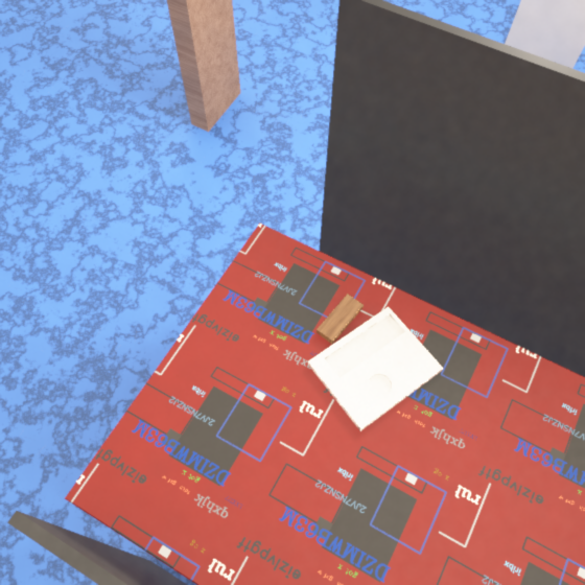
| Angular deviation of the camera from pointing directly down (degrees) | 28 |
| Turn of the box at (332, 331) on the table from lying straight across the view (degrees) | 51 |
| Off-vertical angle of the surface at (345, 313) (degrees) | 89 |
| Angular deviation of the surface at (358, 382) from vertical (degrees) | 90 |
